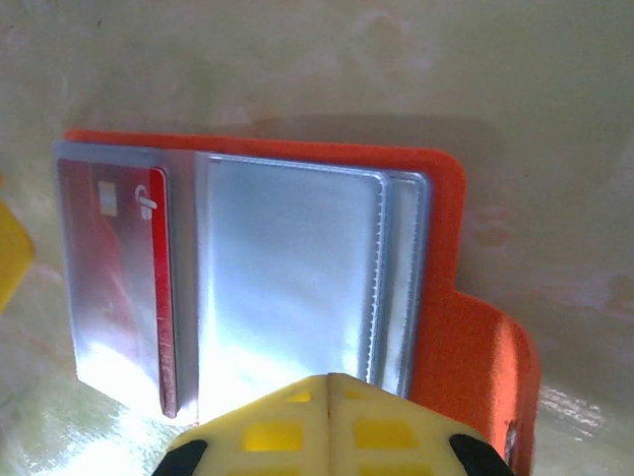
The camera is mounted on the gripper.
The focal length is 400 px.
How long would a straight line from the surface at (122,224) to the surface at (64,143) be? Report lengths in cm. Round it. ~4 centimetres
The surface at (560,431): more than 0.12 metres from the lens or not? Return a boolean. false
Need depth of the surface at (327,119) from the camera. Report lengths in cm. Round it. ~10 centimetres
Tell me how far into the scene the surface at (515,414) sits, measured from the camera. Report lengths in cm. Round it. ~9 centimetres
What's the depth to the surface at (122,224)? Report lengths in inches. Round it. ~5 inches
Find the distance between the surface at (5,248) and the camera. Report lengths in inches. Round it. ~6 inches
